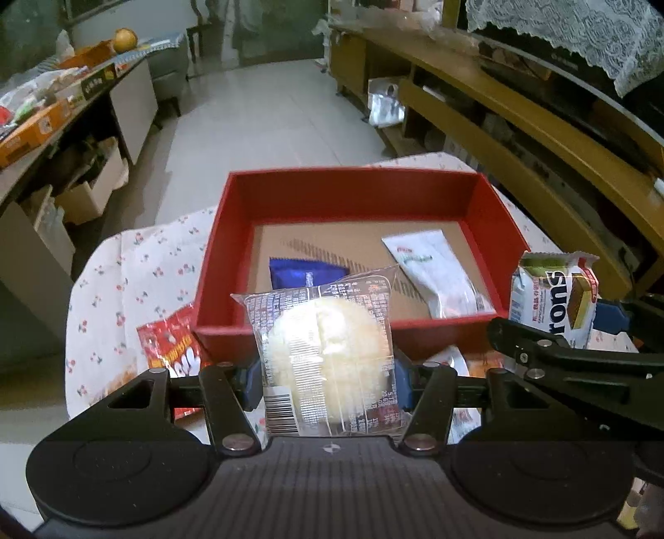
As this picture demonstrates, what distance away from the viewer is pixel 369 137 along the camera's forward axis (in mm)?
1090

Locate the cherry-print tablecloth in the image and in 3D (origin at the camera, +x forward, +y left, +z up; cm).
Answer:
[137,269], at (29.8, 21.8, 1.1)

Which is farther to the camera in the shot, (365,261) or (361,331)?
(365,261)

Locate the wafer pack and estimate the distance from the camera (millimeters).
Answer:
[554, 298], 130 millimeters

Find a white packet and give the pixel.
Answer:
[435, 273]

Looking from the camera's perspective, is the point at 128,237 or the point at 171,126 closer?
the point at 128,237

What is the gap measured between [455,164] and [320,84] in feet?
4.772

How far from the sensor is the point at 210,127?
117.2 centimetres

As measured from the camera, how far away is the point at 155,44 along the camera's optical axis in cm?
95.4

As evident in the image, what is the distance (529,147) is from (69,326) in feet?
2.305

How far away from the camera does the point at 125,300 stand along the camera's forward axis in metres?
0.277

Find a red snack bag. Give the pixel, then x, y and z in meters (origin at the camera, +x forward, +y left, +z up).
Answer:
(172,346), at (0.235, 0.136, -0.057)

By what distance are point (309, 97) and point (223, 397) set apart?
5.356 feet

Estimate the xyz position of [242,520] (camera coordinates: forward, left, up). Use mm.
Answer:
(37, 15, -39)

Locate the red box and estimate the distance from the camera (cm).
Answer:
(353, 182), 32.2 cm

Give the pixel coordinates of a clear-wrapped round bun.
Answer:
[325, 352]

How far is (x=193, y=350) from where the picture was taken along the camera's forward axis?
0.227m

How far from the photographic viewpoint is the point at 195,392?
0.089m

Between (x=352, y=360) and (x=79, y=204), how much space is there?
2.469 feet

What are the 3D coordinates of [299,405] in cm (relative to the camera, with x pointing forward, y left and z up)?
(12.2, 1.4, -5.2)

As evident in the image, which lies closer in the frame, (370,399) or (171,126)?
(370,399)

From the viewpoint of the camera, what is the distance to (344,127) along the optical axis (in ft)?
3.769

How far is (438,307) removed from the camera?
0.834ft
